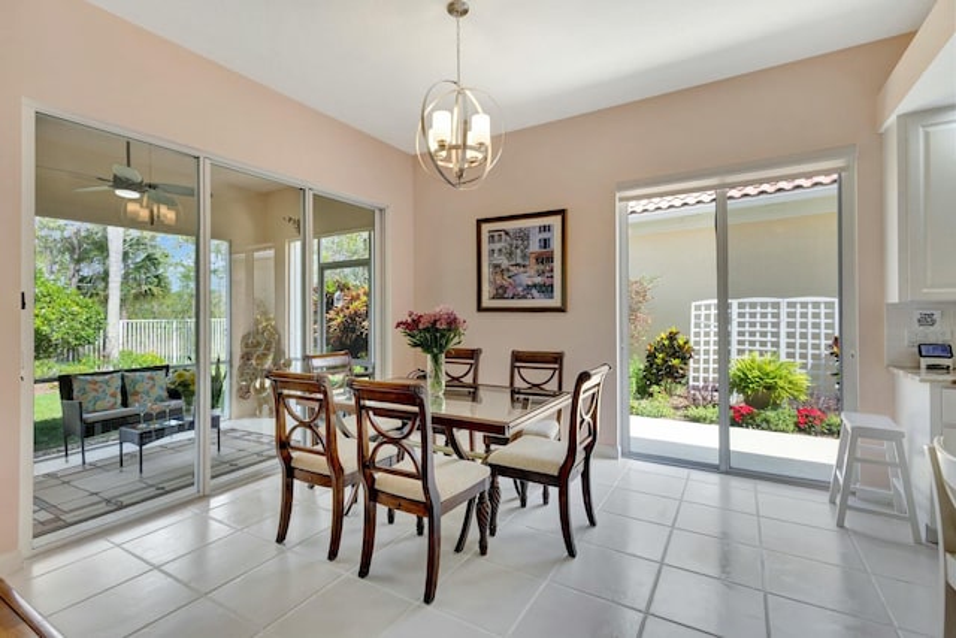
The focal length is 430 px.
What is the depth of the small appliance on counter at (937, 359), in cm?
259.8
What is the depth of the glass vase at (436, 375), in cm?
283.6
